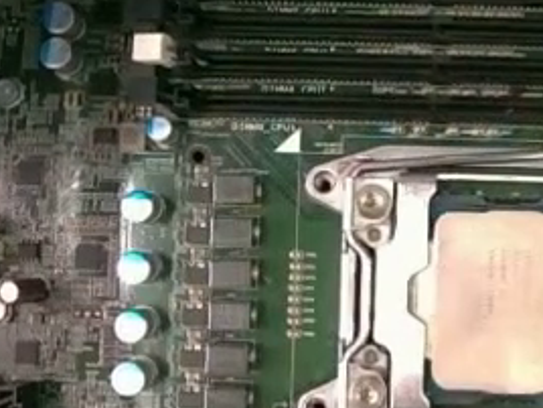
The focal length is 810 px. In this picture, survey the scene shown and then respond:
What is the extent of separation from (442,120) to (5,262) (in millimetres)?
115

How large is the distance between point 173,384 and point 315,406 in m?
0.04

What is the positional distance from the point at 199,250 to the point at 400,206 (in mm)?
51

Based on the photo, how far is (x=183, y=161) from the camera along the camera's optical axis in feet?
0.68

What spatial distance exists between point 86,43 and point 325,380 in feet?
0.34

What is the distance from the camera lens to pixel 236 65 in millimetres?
205

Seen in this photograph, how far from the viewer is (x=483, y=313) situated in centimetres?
18.7

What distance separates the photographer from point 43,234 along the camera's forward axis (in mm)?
212

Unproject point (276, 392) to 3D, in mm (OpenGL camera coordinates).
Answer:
(2, -46, -201)

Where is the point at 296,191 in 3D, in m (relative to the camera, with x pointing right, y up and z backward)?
(0.007, 0.003, -0.204)

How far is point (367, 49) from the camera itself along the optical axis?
20.3 cm

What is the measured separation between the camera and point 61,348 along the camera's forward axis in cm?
21.0

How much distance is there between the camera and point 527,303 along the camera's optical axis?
0.19 metres

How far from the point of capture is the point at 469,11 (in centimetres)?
19.9

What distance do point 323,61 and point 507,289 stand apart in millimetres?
72

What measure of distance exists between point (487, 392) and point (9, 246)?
0.408 ft

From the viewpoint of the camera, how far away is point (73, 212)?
212 mm

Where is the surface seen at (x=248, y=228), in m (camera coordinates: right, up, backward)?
(-0.005, -0.006, -0.197)
